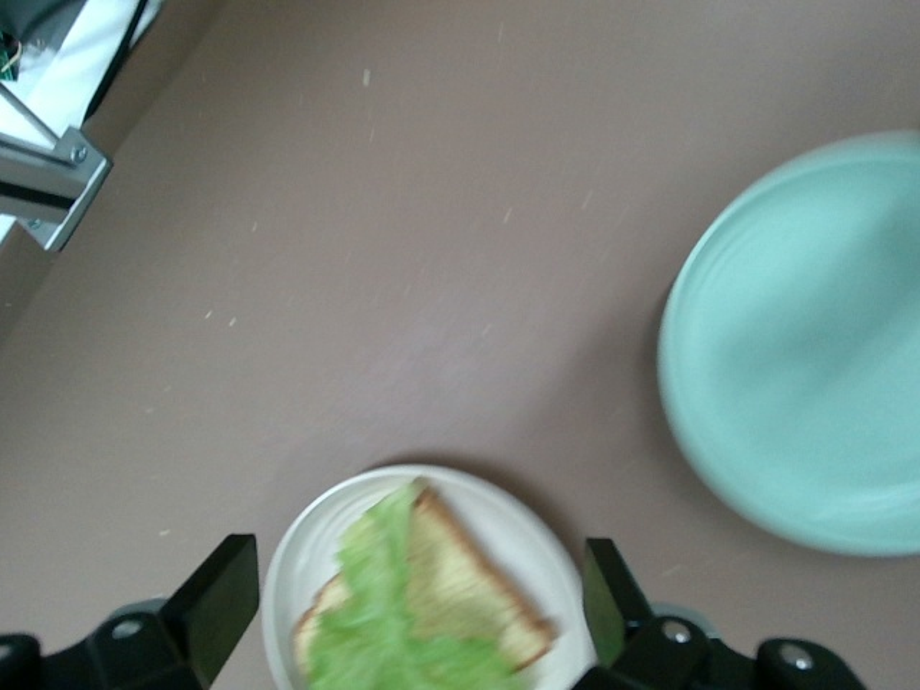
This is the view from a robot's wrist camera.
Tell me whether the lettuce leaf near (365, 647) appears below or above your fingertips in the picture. below
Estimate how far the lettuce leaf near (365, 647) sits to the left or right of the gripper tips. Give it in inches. left: 1.7 in
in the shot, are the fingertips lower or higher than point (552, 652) higher
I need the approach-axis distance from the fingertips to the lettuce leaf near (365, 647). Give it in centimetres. 13.3 cm
